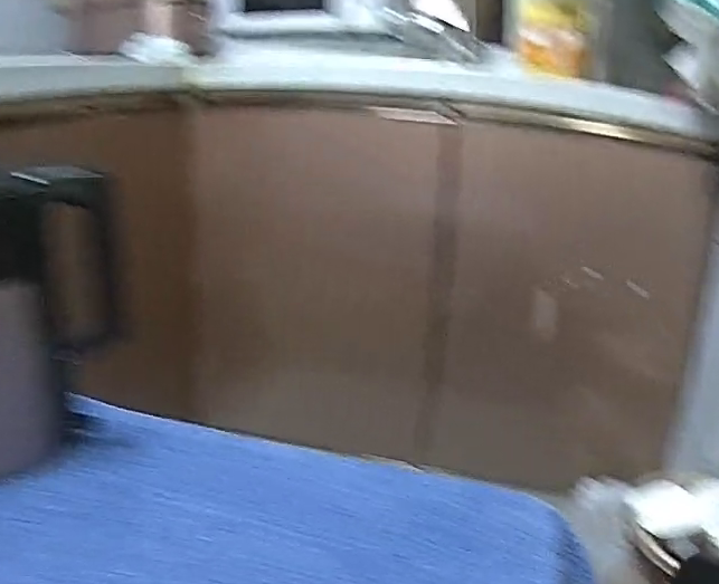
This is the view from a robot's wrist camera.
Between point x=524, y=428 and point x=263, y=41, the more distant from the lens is point x=263, y=41.
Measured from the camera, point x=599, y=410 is 1151 millimeters away.
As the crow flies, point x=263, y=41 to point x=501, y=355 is 992 millimeters.
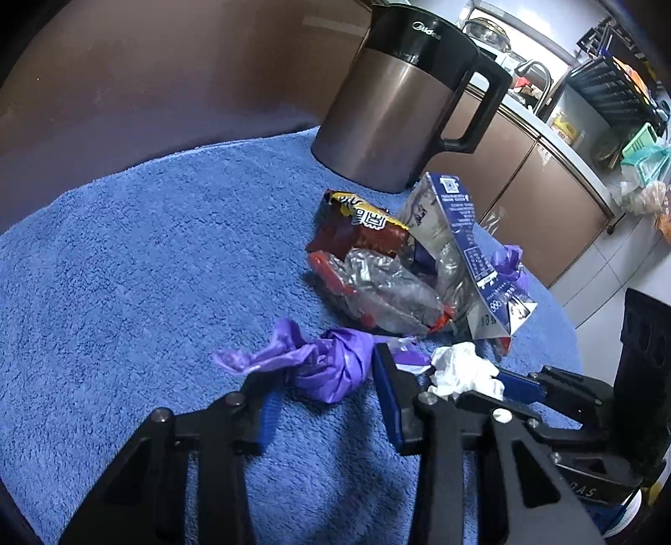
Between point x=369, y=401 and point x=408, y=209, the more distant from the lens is point x=408, y=209.
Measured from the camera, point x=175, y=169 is 198 millimeters away.
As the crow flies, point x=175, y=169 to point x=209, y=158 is 42 millimeters.
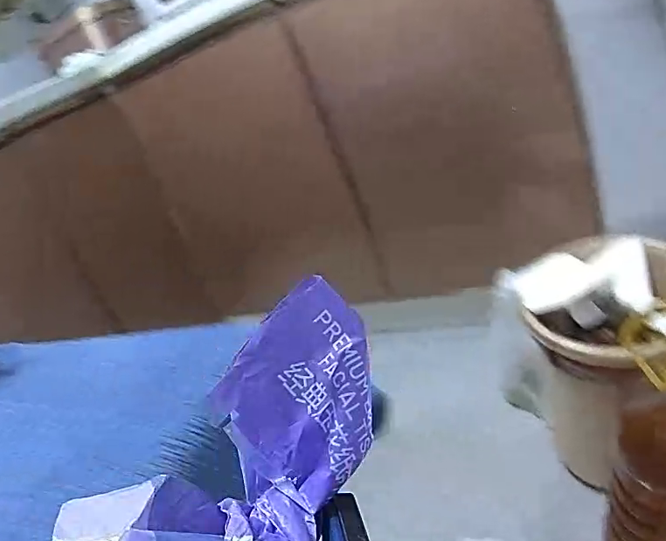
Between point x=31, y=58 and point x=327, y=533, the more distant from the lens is point x=31, y=58.
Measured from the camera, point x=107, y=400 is 416 millimeters away.
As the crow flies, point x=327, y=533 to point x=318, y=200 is 1019 millimeters.
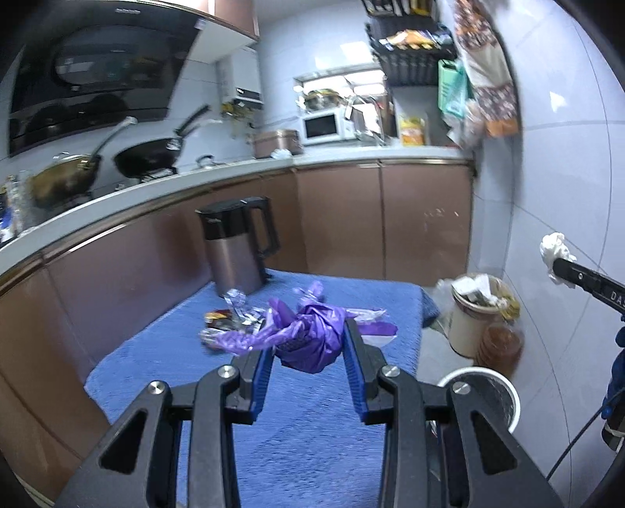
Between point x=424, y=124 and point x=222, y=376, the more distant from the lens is point x=424, y=124.
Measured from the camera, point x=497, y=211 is 737 millimeters away.
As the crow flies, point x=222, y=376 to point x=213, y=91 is 1796 millimeters.
